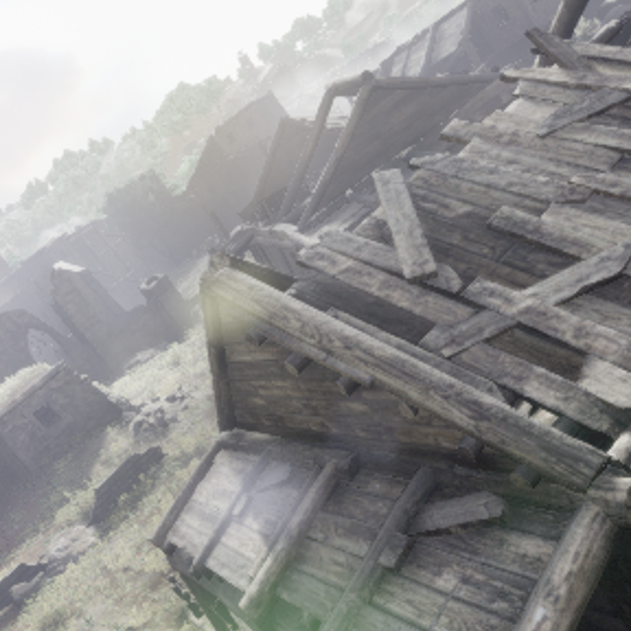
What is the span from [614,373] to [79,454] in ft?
69.4

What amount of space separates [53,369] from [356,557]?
67.0ft

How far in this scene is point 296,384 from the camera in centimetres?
969

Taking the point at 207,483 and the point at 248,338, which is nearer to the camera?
the point at 248,338

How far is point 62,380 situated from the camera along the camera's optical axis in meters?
25.9

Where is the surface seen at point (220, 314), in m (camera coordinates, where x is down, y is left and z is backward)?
(0.03, 1.39, -9.92)

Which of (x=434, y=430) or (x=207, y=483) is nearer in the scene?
(x=434, y=430)

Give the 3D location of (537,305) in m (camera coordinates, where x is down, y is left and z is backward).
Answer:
(-0.05, -2.40, -8.12)

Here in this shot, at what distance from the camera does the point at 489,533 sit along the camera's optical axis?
7.15 meters

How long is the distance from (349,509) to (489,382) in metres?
2.76

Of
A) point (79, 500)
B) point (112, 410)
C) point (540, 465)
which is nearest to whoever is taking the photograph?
point (540, 465)

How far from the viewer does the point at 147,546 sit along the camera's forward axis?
17.9 metres

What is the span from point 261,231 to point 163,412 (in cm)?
982

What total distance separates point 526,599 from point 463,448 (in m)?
1.54

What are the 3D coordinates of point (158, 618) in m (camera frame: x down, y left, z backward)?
(6.99, 3.60, -15.11)

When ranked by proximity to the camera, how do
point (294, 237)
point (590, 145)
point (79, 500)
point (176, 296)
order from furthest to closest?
point (176, 296), point (294, 237), point (79, 500), point (590, 145)

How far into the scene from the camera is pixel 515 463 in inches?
278

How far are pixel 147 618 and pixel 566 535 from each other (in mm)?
12022

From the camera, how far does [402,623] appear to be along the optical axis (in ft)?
22.9

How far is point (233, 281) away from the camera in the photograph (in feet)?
30.1

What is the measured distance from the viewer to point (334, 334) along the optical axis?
26.9 feet

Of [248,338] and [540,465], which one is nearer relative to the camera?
[540,465]

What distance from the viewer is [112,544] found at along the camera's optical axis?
744 inches
